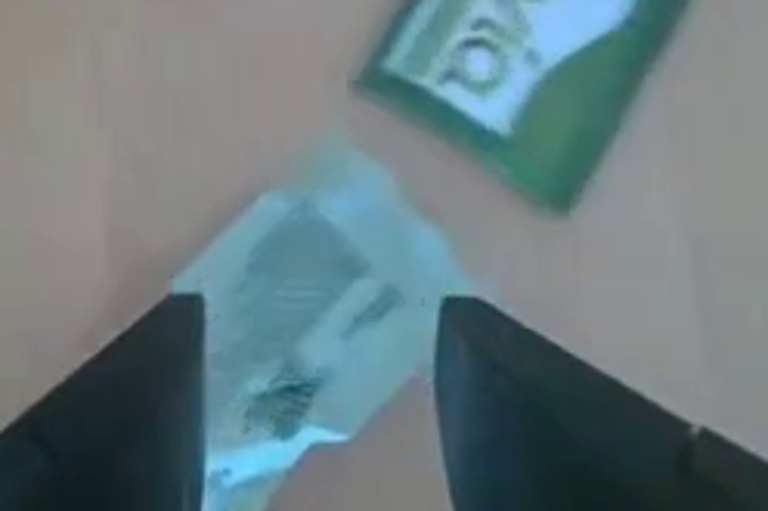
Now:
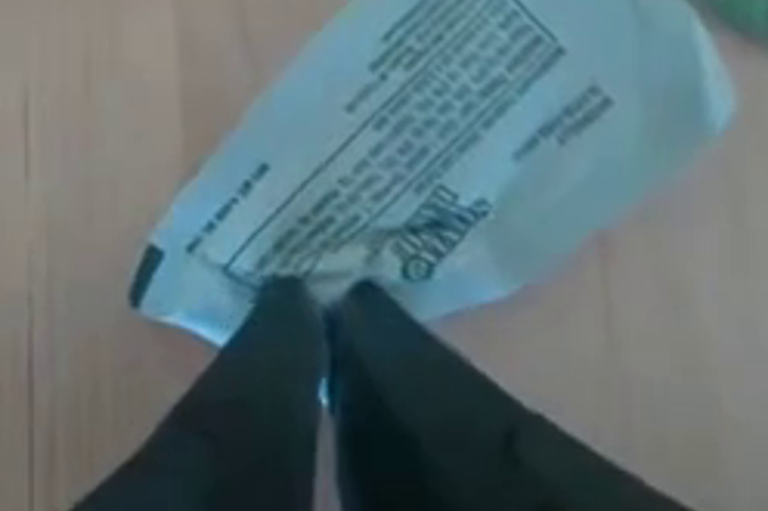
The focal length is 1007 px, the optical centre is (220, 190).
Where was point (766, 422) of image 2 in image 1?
hidden
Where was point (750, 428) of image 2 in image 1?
hidden
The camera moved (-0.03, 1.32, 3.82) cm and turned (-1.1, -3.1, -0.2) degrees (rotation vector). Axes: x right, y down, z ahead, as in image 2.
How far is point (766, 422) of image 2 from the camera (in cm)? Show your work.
Same point in image 1: hidden, so can't triangulate
Depth by eye ≈ 9.4 cm
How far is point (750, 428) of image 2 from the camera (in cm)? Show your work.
Same point in image 1: hidden, so can't triangulate
Depth by eye ≈ 9.4 cm
